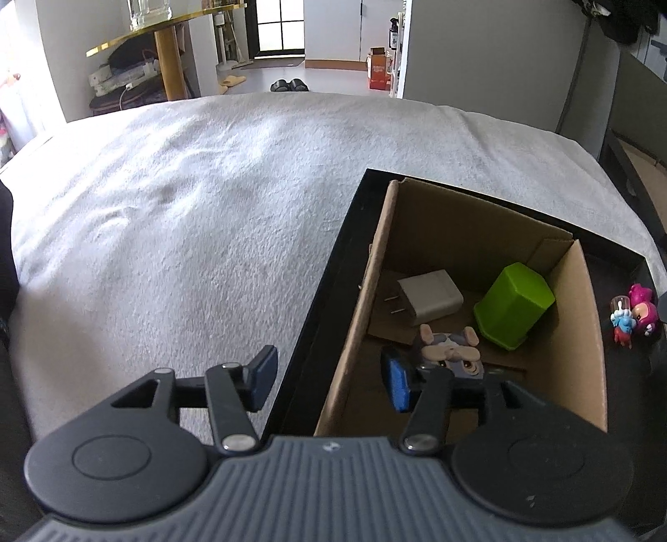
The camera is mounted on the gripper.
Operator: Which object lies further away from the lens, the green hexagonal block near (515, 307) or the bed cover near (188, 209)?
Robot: bed cover
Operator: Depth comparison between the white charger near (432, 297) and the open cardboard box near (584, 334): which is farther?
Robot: white charger
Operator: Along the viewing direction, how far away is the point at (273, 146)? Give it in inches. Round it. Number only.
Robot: 17
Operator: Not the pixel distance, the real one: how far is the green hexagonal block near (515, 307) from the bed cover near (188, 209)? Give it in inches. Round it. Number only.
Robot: 13
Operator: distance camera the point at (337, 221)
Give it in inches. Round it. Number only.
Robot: 12
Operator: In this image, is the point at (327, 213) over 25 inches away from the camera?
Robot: no
